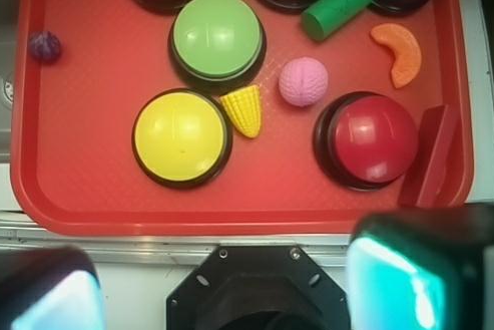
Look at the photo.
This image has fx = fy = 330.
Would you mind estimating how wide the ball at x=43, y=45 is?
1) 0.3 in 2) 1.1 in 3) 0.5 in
2
